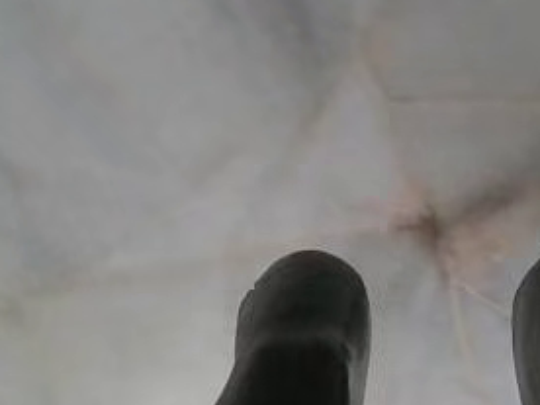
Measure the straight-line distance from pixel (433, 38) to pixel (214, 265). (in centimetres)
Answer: 23.2cm
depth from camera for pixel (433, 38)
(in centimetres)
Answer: 55.0cm
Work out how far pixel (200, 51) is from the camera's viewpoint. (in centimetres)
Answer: 59.1cm
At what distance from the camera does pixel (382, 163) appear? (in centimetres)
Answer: 57.2cm
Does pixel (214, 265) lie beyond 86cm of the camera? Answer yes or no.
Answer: no
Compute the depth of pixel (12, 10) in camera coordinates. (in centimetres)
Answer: 62.0cm
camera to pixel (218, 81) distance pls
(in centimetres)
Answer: 59.1cm
